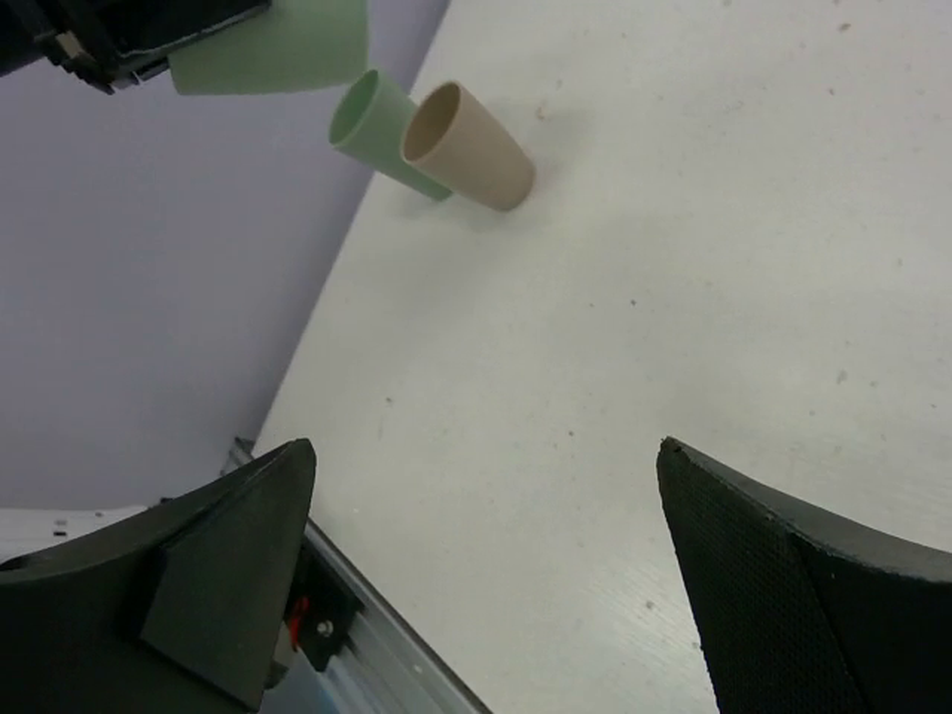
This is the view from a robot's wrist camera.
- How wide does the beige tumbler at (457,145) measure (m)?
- ~0.068 m
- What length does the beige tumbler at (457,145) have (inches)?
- ~4.8 in
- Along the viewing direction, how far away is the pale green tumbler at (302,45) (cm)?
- ~32.4 cm
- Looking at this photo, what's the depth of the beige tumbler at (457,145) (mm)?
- ~472 mm
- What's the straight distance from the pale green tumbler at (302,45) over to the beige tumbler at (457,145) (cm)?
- ~16.8 cm
